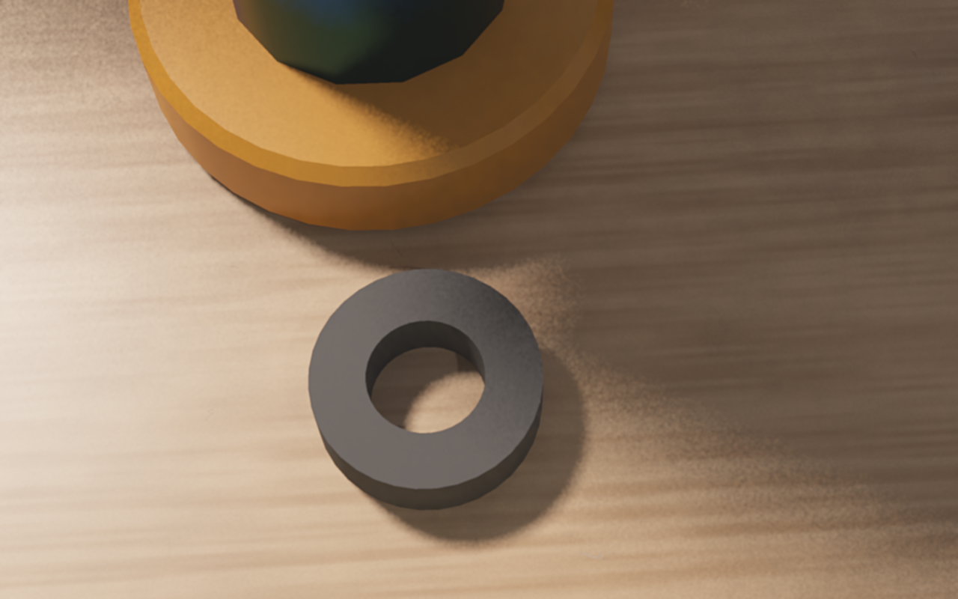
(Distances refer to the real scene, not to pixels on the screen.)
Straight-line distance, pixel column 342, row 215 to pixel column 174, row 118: 2.2 in.
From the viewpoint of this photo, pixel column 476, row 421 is 17.6 in away.
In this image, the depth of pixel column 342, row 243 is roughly 19.3 in.
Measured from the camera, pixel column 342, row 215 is 18.9 in away.
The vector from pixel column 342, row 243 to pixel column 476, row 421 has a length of 3.0 in.
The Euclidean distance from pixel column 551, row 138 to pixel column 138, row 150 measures 4.8 in.
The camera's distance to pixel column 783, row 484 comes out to 18.0 in.
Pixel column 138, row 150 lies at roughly 19.9 in from the camera.
